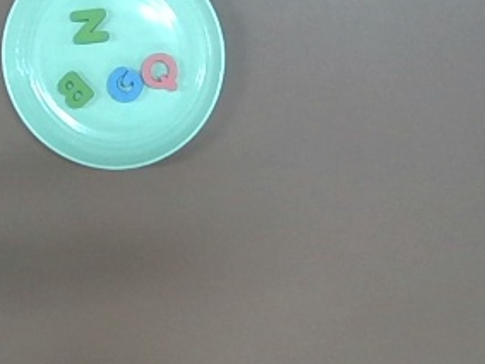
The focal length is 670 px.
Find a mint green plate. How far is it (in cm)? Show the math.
Location: (113, 48)
Endpoints: (2, 56), (223, 56)
Size in pixels = 223 - 2 = 221 px
Real size ≈ 19.6 cm
Depth = focal length × real size / size in pixels = 670 × 19.6 / 221 = 59.4 cm
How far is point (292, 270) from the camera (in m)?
0.645
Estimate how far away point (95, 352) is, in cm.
66.3
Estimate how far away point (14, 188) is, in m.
0.636
